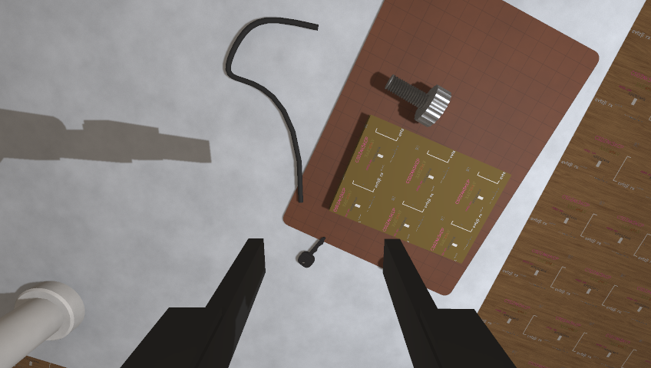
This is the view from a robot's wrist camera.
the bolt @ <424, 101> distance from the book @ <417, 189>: 11.3cm
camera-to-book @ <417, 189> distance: 39.3cm
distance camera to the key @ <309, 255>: 43.2cm
